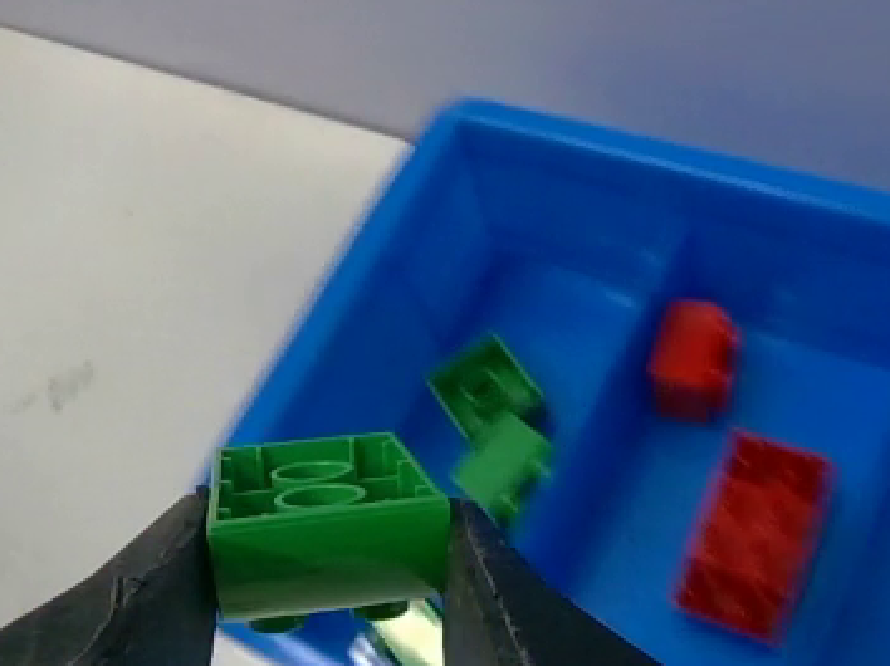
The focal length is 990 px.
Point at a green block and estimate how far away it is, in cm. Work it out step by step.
Location: (481, 388)
Edge pixels: (449, 416), (522, 368)
Apparent span = sqrt((522 - 449)**2 + (416 - 368)**2) = 87 px
Physical span ~ 3.2 cm
Distance from the camera = focal length * physical span / apparent span = 990 * 3.2 / 87 = 36.4 cm
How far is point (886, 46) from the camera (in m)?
0.286
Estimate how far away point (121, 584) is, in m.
0.107
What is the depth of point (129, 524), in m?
0.405
